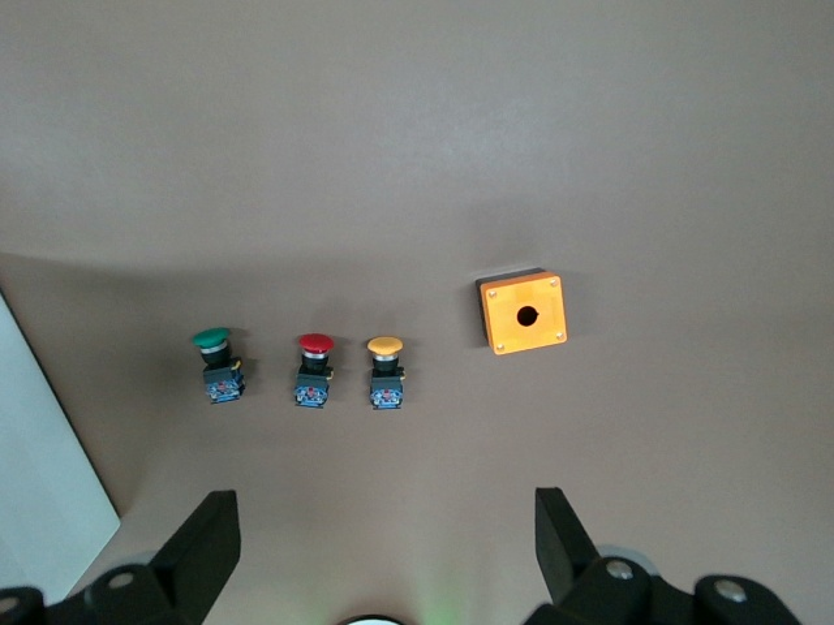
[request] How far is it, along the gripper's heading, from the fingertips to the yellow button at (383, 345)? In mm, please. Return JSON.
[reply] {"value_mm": 392}
